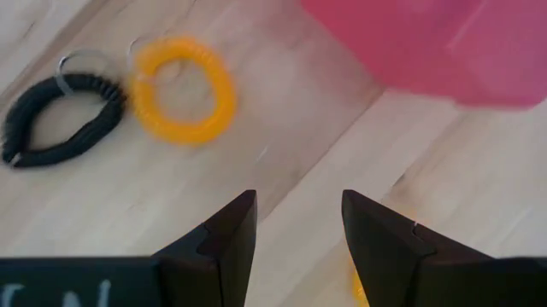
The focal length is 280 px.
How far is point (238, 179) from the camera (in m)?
0.16
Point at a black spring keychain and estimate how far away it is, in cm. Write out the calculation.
Location: (21, 157)
Endpoints: (8, 164), (105, 78)
Apparent size = √((105 - 8)² + (164 - 78)²) = 130 px
Real size ≈ 6.1 cm
Depth = focal length × real size / apparent size = 280 × 6.1 / 130 = 13.1 cm
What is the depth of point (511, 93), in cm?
10.1
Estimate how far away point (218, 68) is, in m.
0.14
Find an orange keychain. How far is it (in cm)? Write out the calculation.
Location: (167, 50)
Endpoints: (182, 37), (182, 142)
Apparent size = 142 - 37 = 105 px
Real size ≈ 5.3 cm
Depth = focal length × real size / apparent size = 280 × 5.3 / 105 = 14.1 cm
